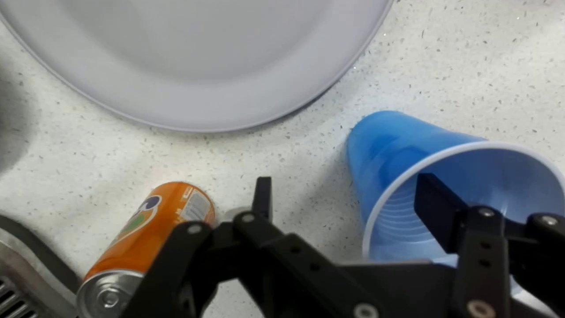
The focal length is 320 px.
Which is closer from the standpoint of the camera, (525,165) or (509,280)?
(509,280)

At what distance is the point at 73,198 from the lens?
26.4 centimetres

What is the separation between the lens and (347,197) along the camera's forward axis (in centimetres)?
26.6

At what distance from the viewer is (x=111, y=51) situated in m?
0.219

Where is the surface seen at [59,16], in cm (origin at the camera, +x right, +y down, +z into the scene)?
(-14.6, -9.2, 21.0)

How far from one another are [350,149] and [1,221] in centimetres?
27.5

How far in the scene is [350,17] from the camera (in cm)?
21.2

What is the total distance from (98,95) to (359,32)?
7.18 inches

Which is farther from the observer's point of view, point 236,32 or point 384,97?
point 384,97

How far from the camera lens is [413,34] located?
221 mm

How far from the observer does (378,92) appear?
235 mm

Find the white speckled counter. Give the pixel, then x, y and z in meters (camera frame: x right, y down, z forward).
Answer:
(282, 154), at (-0.002, -0.003, 0.252)

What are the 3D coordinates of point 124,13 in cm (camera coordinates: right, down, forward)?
(-10.5, -9.5, 21.2)

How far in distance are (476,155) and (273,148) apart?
136 millimetres

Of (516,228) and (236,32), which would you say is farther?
(236,32)

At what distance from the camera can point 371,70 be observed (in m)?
0.229

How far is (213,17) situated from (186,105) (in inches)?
2.43

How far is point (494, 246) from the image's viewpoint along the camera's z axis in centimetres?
9.5
